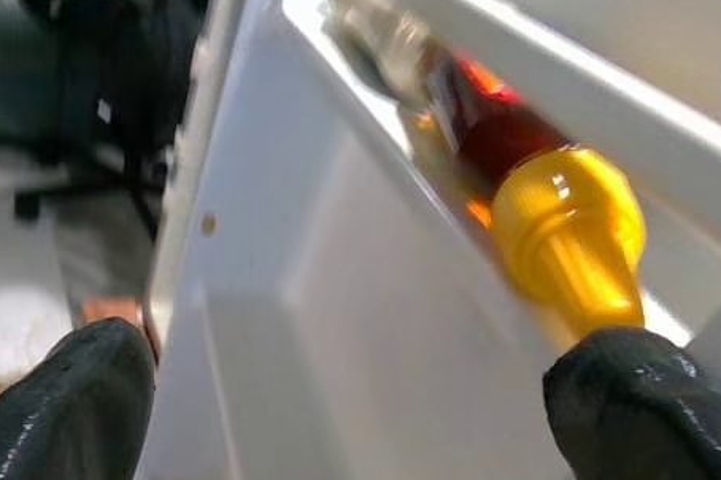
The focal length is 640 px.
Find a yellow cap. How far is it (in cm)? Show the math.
Pixel: (570, 228)
Opposite edges: (503, 253), (644, 230)
Size in the image = sqrt((644 - 503)^2 + (253 - 230)^2) = 143 px
Actual size: about 3.5 cm
Depth = focal length * actual size / size in the image = 640 * 3.5 / 143 = 15.7 cm
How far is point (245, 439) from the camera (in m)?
0.379
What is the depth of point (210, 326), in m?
0.444
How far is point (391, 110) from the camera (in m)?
0.272
